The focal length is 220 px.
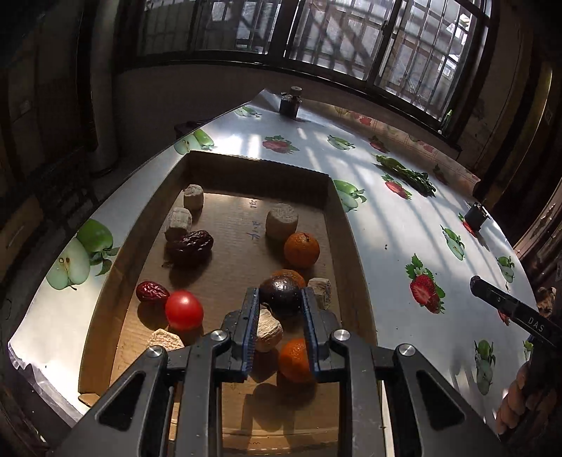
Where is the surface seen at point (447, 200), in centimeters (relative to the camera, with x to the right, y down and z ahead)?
(46.6, -10.1, 46.5)

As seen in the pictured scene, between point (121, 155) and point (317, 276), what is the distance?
213.1 cm

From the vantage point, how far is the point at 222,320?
0.521 ft

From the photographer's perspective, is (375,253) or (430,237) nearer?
(375,253)

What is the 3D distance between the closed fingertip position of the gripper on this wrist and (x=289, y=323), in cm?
5.5

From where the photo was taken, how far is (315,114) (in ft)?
1.988

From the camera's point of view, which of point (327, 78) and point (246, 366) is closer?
point (246, 366)

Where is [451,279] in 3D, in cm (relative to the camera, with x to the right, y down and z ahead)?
(26.9, 6.7, 25.6)

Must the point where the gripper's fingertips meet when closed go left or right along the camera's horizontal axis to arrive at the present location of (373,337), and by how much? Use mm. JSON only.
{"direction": "right", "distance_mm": 71}

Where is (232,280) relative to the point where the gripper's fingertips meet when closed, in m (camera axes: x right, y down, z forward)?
(-0.042, 0.004, 0.055)

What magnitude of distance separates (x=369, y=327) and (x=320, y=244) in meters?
0.115

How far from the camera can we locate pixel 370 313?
0.507 ft

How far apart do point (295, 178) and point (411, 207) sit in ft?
0.825

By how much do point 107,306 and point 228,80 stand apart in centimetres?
137.8

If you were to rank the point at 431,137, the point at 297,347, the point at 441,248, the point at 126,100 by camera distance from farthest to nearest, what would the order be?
the point at 126,100 → the point at 431,137 → the point at 441,248 → the point at 297,347

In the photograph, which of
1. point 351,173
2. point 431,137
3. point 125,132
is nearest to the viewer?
point 351,173

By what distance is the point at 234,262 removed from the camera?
0.651 feet

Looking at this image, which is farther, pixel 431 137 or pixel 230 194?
pixel 431 137

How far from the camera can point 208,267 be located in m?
0.189

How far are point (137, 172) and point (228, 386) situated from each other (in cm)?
25.7

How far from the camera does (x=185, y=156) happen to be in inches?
9.73

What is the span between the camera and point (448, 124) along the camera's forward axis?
960 millimetres

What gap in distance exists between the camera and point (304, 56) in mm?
1000

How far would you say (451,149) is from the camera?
1030mm

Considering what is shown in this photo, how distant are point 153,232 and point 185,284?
2.69 inches

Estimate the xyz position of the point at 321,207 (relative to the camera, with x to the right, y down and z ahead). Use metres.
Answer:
(0.056, -0.040, 0.287)

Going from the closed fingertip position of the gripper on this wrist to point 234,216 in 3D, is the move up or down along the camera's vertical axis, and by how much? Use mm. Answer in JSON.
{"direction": "up", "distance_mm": 57}
